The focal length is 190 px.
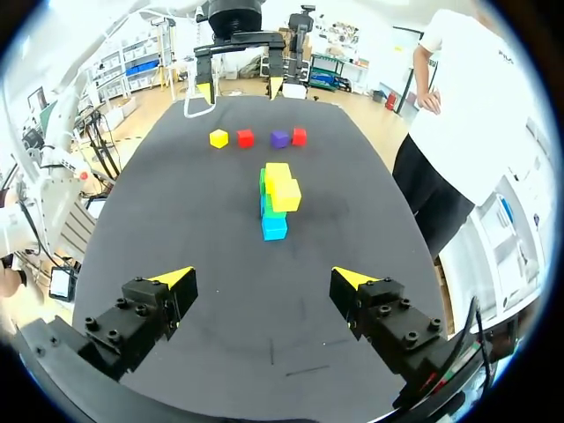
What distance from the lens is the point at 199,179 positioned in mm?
340

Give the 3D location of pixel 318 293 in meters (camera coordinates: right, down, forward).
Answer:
(0.066, 0.119, 0.228)

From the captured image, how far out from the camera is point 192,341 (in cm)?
17.1

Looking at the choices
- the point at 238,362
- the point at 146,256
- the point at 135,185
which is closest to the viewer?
the point at 238,362

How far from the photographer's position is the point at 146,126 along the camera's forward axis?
1875 mm

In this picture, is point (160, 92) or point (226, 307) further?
point (160, 92)

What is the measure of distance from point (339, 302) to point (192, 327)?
19.6 centimetres

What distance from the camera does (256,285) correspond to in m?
0.230

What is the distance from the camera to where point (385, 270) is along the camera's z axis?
0.250 metres

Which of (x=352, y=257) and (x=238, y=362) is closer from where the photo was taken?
(x=238, y=362)

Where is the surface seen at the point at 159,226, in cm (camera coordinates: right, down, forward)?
(-18.2, 3.4, 26.9)

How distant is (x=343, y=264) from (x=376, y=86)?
16.295 ft

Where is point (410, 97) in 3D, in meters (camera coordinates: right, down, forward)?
(3.266, -2.520, 2.862)

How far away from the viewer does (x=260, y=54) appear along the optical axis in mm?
2868

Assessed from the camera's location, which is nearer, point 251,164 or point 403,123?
point 251,164

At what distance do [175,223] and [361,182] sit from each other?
37.5 centimetres

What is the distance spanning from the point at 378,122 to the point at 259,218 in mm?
3195

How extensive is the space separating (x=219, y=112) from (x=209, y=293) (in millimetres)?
522

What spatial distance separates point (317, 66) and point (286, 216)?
417.7 centimetres

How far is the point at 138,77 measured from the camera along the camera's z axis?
2.589 metres

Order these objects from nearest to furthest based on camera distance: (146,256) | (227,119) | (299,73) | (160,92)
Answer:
(146,256) → (227,119) → (299,73) → (160,92)

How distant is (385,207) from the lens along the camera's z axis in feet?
1.097

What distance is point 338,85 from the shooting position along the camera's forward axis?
3.180 meters
